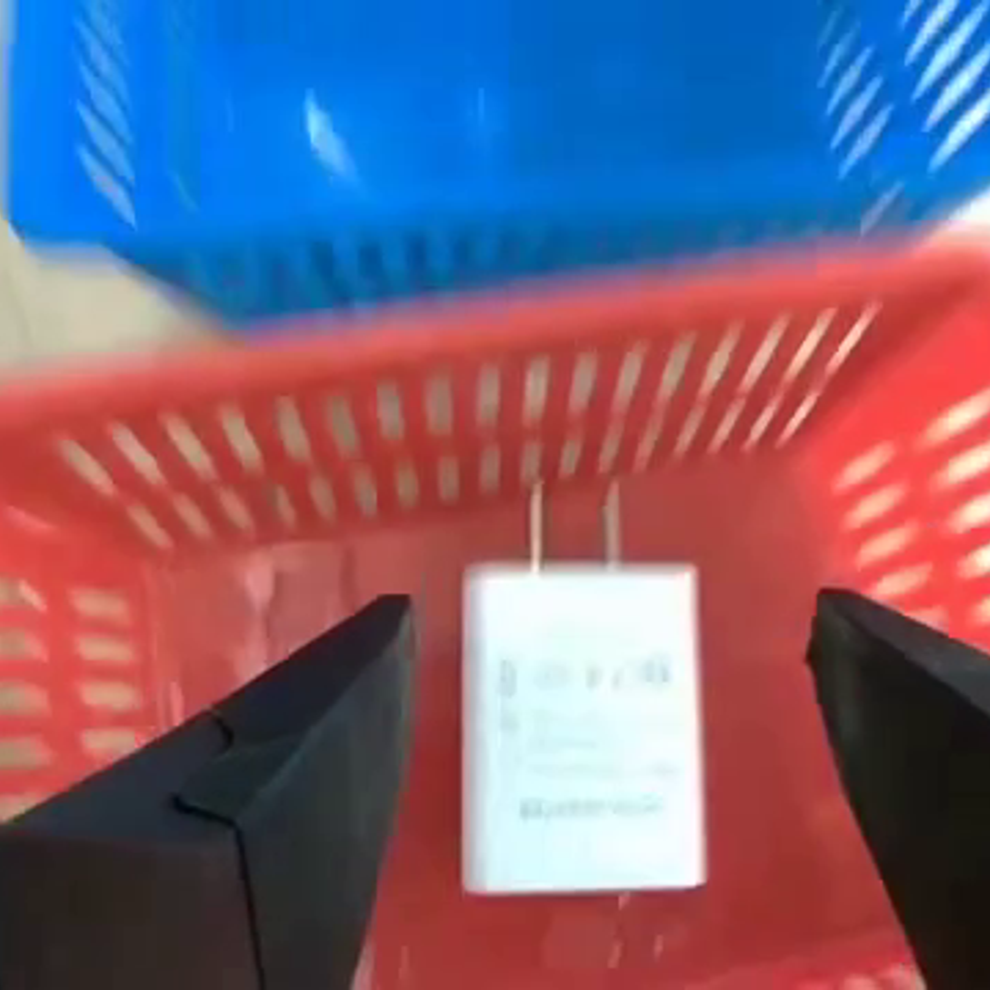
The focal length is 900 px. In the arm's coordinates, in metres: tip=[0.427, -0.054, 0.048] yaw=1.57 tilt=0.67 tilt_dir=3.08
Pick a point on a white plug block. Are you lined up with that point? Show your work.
White plug block: at (581, 664)
Going straight down, the gripper lands at: (607, 667)
Error right in the picture ≈ -0.004 m
Error up in the picture ≈ 0.000 m
Picture right, in the arm's axes = (cos(yaw), sin(yaw)) = (cos(1.57), sin(1.57)) = (0.001, 1.000)
Picture up, in the arm's axes = (-sin(yaw), cos(yaw)) = (-1.000, 0.001)
Move = error right × picture right + error up × picture up = -0.004 × (0.001, 1.000) + 0.000 × (-1.000, 0.001) = (0.000, -0.004) m
Goal = tip + move = (0.427, -0.054) + (0.000, -0.004) = (0.427, -0.058) m
Distance to move = √(0.000² + (-0.004)²) = 0.004 m
Lined up (within 0.02 m)? 0.004 < 0.02, so yes
